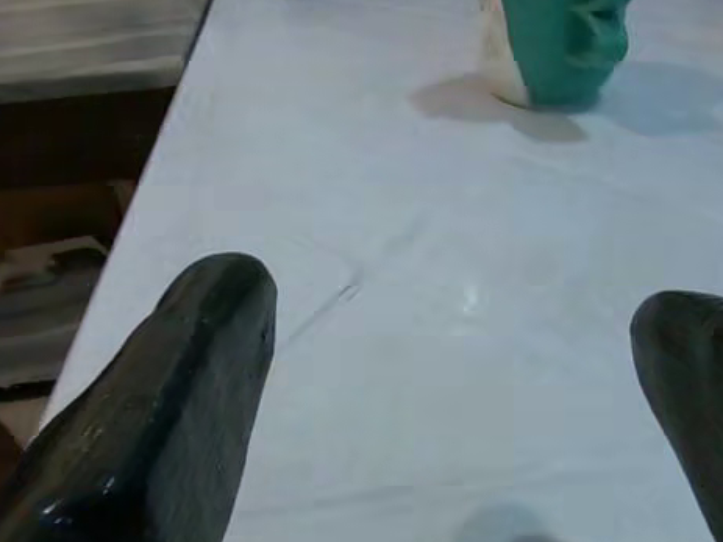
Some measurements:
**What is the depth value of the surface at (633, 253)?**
22.4 centimeters.

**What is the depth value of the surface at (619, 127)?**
31.6 centimeters.

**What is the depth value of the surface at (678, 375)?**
8.9 centimeters.

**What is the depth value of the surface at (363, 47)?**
46.1 centimeters.

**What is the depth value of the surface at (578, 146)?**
30.2 centimeters.

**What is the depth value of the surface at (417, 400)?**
17.6 centimeters.

